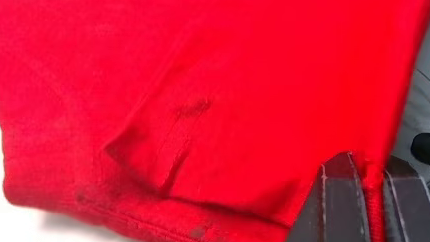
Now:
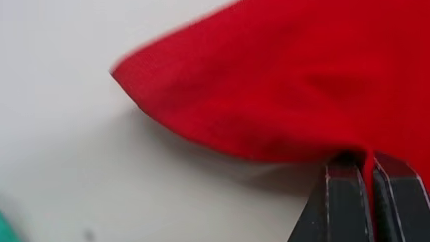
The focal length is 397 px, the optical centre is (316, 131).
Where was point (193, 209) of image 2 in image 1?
out of view
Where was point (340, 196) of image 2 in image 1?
on the gripper
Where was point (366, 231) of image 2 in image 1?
on the gripper
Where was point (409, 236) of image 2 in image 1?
on the gripper
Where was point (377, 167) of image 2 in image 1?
on the gripper
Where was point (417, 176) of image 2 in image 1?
on the gripper
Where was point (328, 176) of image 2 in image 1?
on the gripper
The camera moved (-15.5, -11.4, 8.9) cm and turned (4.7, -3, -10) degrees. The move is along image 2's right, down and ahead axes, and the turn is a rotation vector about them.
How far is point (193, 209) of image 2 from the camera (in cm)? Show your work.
In image 1: out of view, so can't triangulate
Estimated depth ≈ 10.5 cm
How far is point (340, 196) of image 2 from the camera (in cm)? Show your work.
In image 1: it moves with the camera, so can't triangulate
Estimated depth ≈ 6.9 cm
